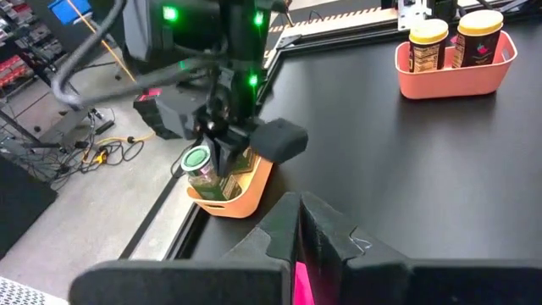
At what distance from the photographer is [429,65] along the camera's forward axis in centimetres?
41.8

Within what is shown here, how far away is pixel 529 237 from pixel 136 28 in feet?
1.370

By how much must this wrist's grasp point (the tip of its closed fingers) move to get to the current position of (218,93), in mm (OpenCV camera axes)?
(-63, -78, 154)

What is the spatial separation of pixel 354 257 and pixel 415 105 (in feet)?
1.519

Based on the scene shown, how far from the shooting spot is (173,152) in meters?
2.093

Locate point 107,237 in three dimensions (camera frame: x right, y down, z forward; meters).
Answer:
(-1.029, 0.513, 1.692)

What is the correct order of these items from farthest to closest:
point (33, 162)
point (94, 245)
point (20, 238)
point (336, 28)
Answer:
point (33, 162)
point (20, 238)
point (94, 245)
point (336, 28)

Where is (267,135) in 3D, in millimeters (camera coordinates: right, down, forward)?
(-6, -20, 274)

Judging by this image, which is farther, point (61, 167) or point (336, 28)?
point (61, 167)

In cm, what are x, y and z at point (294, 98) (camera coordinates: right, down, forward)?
(4.4, -11.9, 57.8)

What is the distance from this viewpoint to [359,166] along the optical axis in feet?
1.332

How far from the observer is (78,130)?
2907 millimetres

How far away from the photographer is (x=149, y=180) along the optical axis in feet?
6.417

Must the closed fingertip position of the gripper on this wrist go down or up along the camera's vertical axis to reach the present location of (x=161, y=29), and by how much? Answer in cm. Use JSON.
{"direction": "up", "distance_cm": 11.6}

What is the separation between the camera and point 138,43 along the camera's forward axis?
219 mm

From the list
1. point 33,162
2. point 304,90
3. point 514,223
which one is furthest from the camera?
point 33,162

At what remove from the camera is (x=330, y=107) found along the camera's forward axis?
520mm

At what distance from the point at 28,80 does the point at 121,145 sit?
8.624 feet

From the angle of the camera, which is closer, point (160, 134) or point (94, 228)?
point (94, 228)

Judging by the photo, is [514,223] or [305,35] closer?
[514,223]

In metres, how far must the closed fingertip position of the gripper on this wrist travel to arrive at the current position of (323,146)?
0.358

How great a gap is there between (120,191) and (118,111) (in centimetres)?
135.8

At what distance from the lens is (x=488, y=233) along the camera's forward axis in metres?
0.291

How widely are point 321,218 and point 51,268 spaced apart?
2.219m

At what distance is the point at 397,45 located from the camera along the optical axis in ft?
1.937

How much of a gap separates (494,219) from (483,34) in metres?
0.248

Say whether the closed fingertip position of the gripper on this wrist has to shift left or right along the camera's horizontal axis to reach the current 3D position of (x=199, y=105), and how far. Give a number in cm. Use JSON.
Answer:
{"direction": "left", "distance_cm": 7.7}
